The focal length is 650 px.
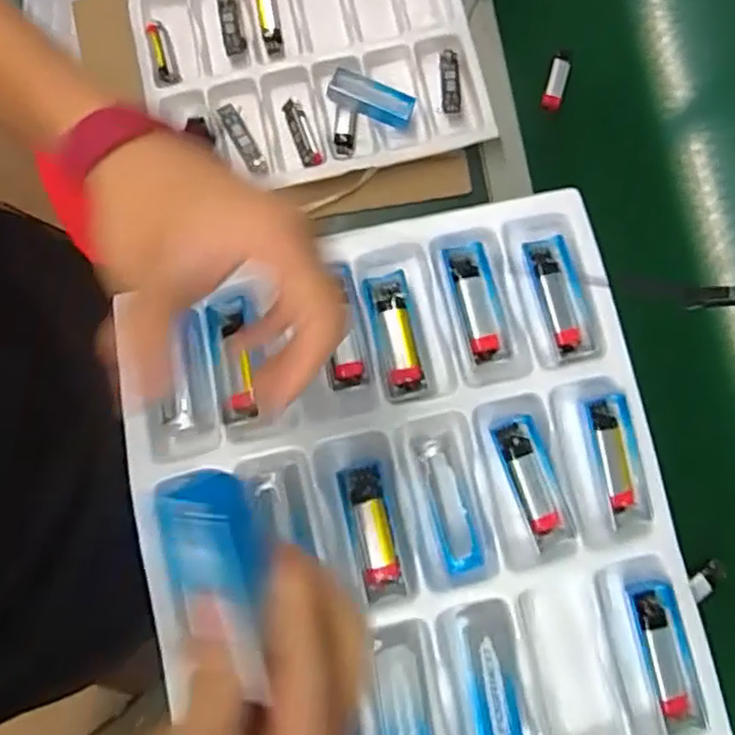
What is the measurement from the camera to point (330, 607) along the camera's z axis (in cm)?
26.3

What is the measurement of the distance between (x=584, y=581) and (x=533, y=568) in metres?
0.033

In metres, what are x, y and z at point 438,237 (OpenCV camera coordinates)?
(0.048, -0.086, 0.418)

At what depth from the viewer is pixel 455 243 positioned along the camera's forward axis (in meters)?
0.413

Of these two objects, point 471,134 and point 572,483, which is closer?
point 572,483

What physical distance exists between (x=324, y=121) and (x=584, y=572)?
43.9 cm

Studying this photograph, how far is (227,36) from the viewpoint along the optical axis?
1.981 ft

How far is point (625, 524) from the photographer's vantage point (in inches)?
15.86

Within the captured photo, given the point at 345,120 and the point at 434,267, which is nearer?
the point at 434,267

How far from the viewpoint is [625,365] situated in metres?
0.399

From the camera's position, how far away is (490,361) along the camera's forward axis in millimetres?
409

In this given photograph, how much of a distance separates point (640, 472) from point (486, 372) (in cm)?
11.3

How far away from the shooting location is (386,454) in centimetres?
41.5

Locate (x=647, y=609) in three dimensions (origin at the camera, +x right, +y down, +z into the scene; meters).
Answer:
(0.172, 0.145, 0.402)

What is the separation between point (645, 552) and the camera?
39.9 cm

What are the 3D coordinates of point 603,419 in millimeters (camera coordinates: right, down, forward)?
(150, 31, 404)

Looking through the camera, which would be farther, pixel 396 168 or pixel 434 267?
pixel 396 168

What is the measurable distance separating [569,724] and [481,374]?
216 mm

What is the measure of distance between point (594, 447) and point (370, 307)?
0.168m

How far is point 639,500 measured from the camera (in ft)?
1.323

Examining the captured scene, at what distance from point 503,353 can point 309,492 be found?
0.484ft
